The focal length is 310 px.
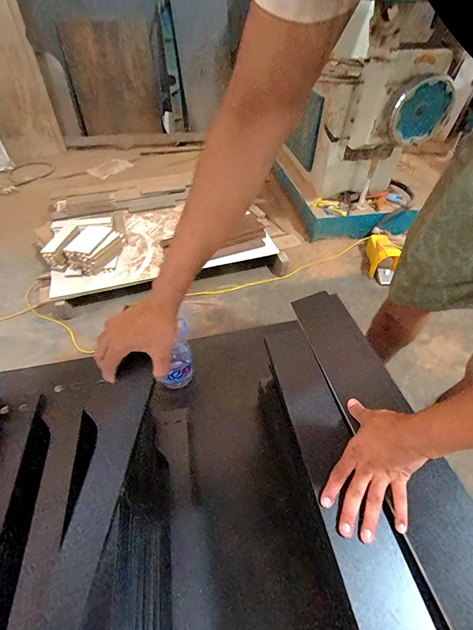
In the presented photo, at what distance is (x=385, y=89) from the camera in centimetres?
119.0

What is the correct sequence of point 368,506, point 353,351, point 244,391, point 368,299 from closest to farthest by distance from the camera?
point 368,506 < point 353,351 < point 244,391 < point 368,299

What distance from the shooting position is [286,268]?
1.446 m

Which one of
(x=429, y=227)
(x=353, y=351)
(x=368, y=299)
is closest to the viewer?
(x=429, y=227)

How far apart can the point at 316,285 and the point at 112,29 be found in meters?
1.851

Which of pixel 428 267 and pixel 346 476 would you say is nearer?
pixel 346 476

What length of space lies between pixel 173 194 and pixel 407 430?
1682 millimetres

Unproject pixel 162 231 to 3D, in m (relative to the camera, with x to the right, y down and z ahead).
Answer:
(-0.365, -0.410, 1.509)

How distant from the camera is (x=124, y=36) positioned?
72.08 inches

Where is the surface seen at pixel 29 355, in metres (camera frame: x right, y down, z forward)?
(-0.785, 0.153, 1.164)

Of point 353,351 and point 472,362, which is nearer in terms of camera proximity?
point 472,362

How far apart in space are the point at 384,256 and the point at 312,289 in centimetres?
36.5

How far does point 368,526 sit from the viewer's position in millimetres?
386

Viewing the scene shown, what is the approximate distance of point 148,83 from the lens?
2.212 m

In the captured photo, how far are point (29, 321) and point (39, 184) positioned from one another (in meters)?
1.532

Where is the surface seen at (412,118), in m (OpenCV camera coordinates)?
(0.704, -0.787, 1.232)

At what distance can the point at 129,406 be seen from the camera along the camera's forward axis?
0.731 m

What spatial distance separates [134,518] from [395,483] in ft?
1.791

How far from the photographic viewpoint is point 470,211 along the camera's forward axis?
1.554 ft

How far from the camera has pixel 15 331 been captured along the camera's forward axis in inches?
49.00

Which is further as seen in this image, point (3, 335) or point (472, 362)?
point (3, 335)

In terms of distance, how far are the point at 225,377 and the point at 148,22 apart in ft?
7.709

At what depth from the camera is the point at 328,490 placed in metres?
0.413
